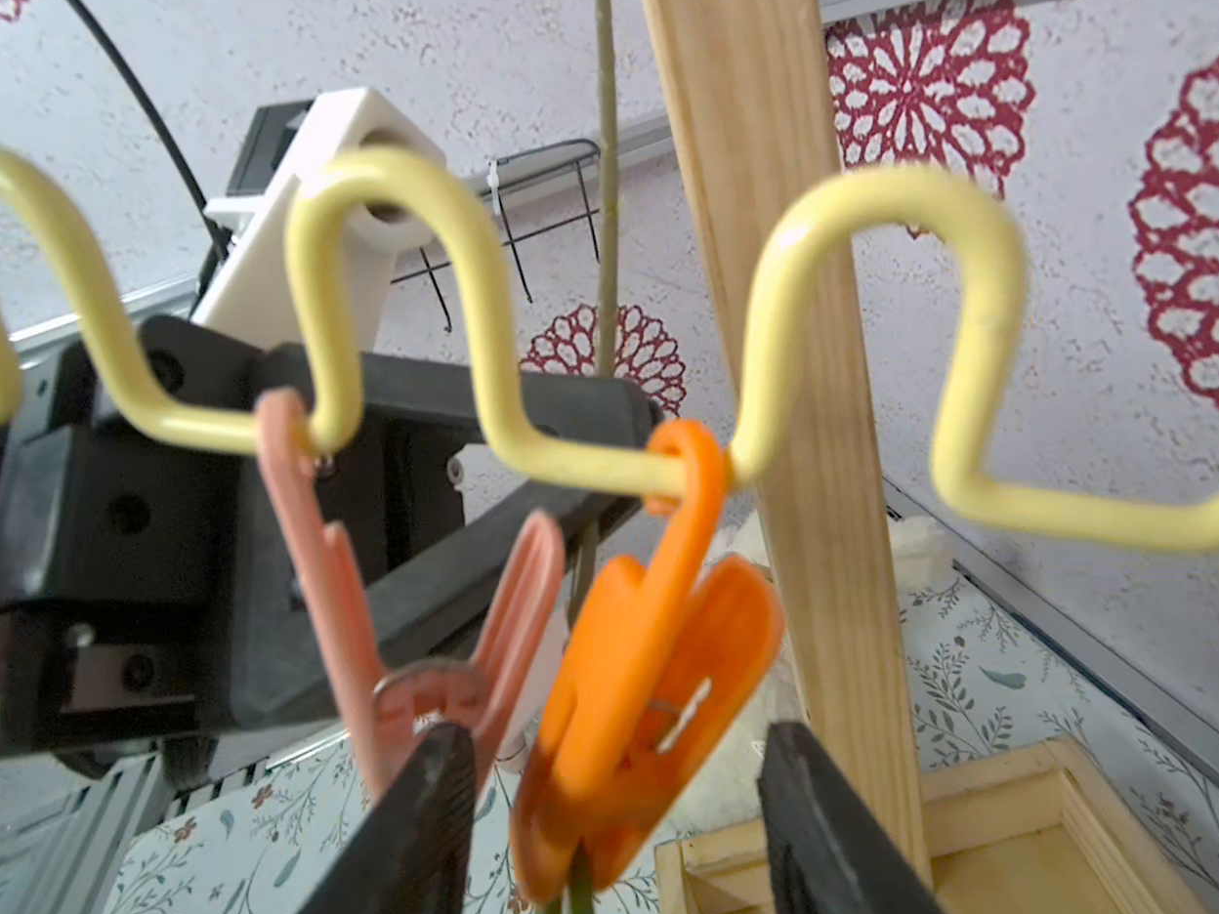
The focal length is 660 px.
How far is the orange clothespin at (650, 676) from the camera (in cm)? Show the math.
Actual size ≈ 2.4 cm
Edges: (570, 644), (738, 712)
Size in pixels = √((738 - 570)² + (712 - 644)²) = 181 px
Depth = focal length × actual size / size in pixels = 660 × 2.4 / 181 = 8.8 cm
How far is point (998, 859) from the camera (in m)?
0.36
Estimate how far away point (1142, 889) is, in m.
0.30
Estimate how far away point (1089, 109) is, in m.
0.35
